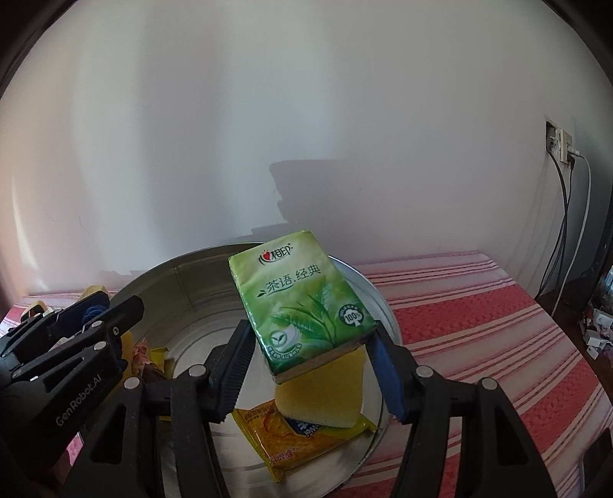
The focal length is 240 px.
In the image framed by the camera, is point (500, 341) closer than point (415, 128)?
Yes

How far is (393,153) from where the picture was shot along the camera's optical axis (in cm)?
26.6

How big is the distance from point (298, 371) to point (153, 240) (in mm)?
302

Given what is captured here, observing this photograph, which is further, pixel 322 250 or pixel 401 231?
pixel 401 231

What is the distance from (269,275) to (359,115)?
0.233 meters

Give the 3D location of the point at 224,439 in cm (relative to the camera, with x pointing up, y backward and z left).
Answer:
(-13.0, -13.7, 6.4)

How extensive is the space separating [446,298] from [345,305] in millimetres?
224

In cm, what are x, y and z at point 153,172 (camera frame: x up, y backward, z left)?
(12.2, -24.1, 20.1)

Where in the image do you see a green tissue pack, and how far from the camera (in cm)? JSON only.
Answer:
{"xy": [303, 299], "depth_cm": 11.2}

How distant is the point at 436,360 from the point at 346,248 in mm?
196

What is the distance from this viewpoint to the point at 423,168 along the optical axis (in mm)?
280

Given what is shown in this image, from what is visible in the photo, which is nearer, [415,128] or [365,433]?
[365,433]

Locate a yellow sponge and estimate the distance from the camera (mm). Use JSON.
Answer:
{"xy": [322, 395], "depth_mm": 126}

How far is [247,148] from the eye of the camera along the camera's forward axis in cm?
24.6

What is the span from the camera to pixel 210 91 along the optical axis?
0.658 feet

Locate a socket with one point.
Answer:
(563,148)

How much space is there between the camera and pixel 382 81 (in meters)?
0.213

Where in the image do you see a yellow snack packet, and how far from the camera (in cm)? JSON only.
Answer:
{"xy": [291, 441], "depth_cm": 11.7}

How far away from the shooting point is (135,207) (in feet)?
0.853

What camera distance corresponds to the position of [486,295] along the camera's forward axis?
0.860 feet

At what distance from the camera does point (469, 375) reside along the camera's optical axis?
0.170 m
